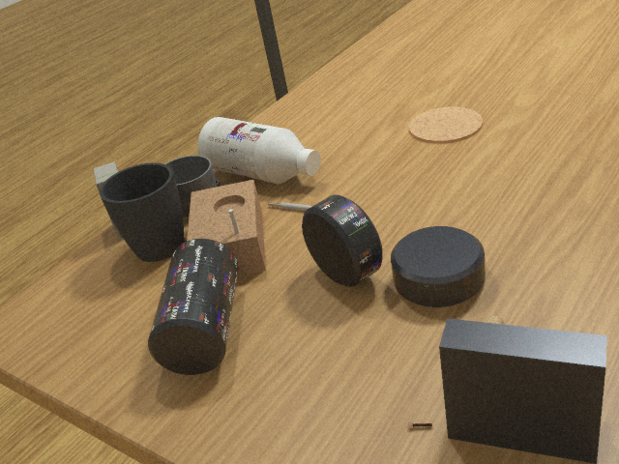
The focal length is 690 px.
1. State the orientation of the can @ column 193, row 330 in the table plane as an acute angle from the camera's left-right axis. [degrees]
89
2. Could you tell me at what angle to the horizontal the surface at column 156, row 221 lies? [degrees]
84
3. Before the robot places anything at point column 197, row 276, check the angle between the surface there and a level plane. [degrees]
18
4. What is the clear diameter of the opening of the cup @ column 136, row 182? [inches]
2.8
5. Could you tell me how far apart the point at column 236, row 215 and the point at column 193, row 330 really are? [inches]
7.3
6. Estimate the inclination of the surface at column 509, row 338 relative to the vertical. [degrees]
90
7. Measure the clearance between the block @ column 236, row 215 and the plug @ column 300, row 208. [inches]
0.4
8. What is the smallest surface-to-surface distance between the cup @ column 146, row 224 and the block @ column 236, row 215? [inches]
0.4
